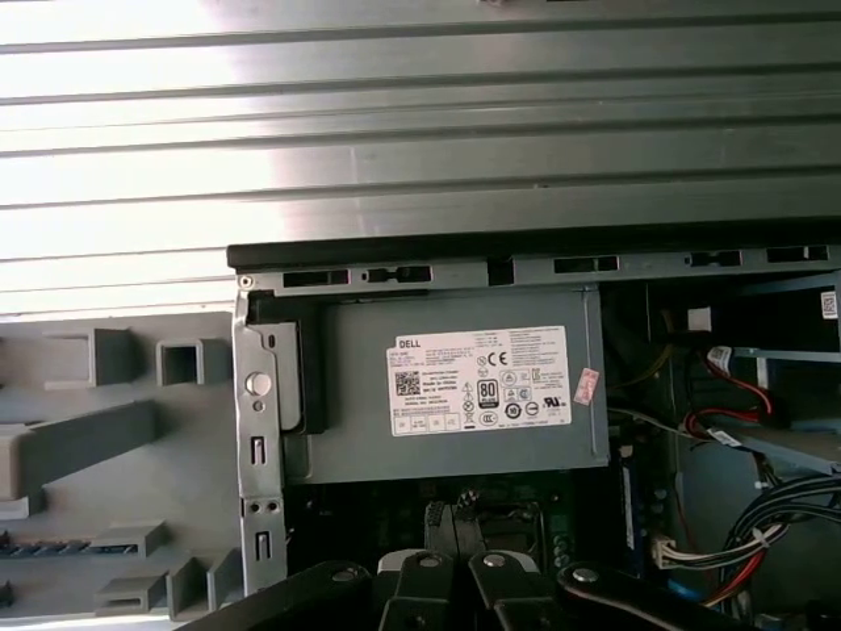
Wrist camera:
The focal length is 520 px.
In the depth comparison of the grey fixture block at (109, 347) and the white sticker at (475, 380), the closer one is the white sticker.
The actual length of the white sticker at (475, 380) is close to 7.7 centimetres.
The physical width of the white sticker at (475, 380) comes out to 4.3 centimetres.
